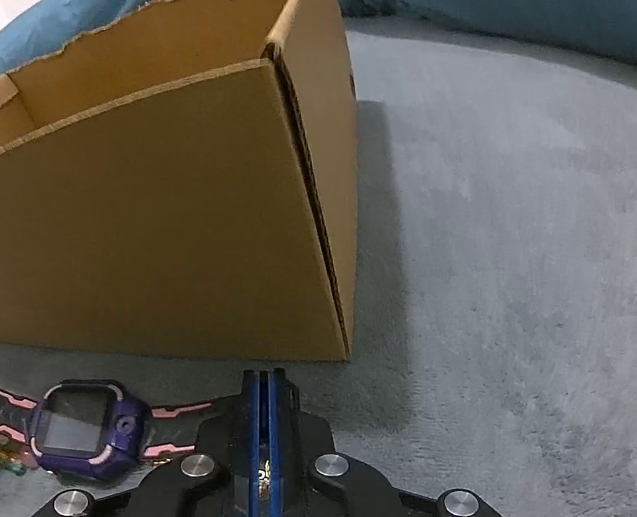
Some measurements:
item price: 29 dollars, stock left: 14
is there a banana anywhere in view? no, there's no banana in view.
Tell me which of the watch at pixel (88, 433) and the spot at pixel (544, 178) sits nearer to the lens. the watch at pixel (88, 433)
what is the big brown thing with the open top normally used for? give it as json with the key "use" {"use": "storing or shipping things"}
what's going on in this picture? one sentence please a black gripper is over a soft grey surface, with a purple and black watch on the left and an open cardboard box behind it.
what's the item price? the item price is 29 dollars.
